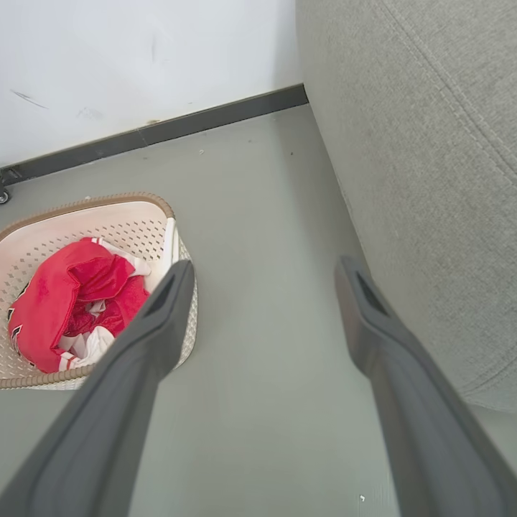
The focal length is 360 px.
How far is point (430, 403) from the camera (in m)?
0.062
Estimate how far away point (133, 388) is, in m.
0.069
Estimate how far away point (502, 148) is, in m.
0.177
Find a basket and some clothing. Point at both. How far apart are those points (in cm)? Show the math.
Basket: at (128, 217), depth ≈ 49.2 cm
Clothing: at (83, 296), depth ≈ 46.9 cm
Difference across the image ≈ 11.9 cm
Depth difference = 49.2 - 46.9 = 2.3 cm
Total distance = √(difference across the image² + depth difference²) = √(11.9² + 2.3²) = 12.1 cm
